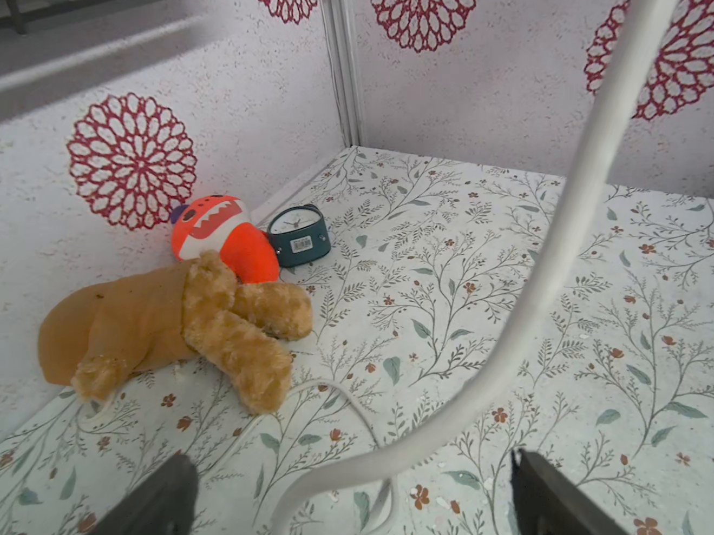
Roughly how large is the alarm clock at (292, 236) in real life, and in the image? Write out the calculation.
Actual size ≈ 8.4 cm
Opposite edges: (270, 243), (326, 227)
Apparent size = √((326 − 270)² + (243 − 227)²) = 58 px
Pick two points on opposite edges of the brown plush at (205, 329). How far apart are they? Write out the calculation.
Actual size ≈ 28.2 cm
Opposite edges: (46, 317), (302, 337)
Apparent size = √((302 − 46)² + (337 − 317)²) = 257 px
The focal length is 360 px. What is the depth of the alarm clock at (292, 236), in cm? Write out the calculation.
Depth = focal length × actual size ÷ apparent size = 360 × 8.4 ÷ 58 = 52.1 cm
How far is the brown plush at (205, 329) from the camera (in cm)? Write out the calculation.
Depth = focal length × actual size ÷ apparent size = 360 × 28.2 ÷ 257 = 39.5 cm
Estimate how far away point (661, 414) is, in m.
0.330
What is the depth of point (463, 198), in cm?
61.0
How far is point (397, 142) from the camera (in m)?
0.844
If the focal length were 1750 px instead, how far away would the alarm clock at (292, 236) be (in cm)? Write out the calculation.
Depth = focal length × actual size ÷ apparent size = 1750 × 8.4 ÷ 58 = 253.4 cm
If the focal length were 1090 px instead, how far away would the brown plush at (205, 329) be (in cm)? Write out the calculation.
Depth = focal length × actual size ÷ apparent size = 1090 × 28.2 ÷ 257 = 119.6 cm
